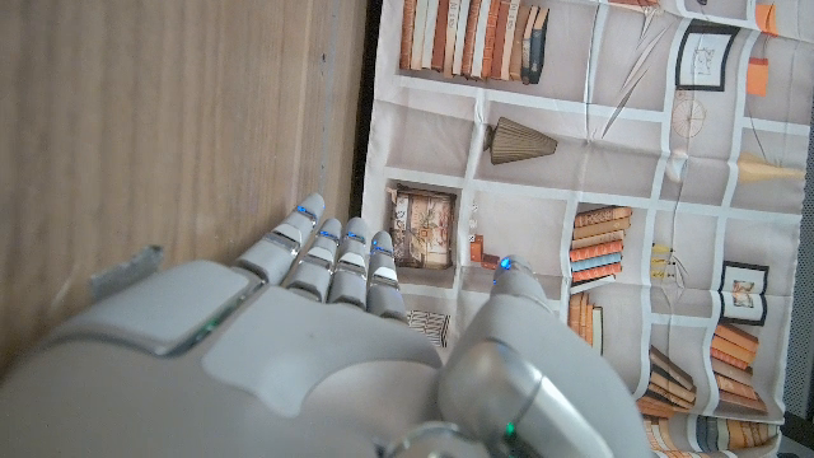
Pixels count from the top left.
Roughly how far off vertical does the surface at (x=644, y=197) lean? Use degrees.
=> 1°
